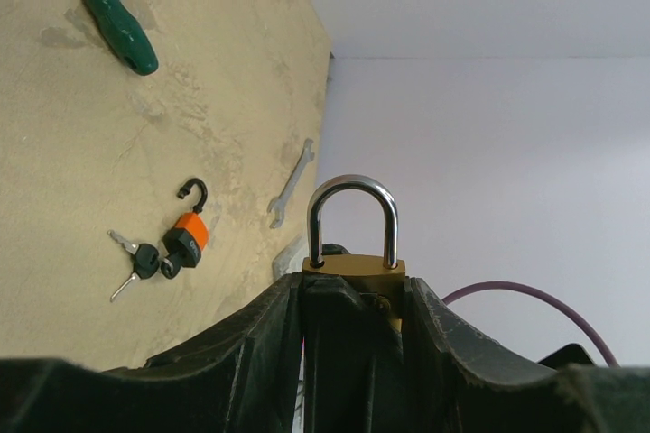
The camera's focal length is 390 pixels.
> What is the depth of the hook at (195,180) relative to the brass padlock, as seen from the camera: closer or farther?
farther
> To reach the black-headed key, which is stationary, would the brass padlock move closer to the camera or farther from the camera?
farther
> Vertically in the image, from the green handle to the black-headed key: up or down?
down
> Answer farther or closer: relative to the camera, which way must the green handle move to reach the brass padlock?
closer
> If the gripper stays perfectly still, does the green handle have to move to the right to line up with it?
yep
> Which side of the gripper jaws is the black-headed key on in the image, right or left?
left
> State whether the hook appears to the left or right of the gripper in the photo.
left
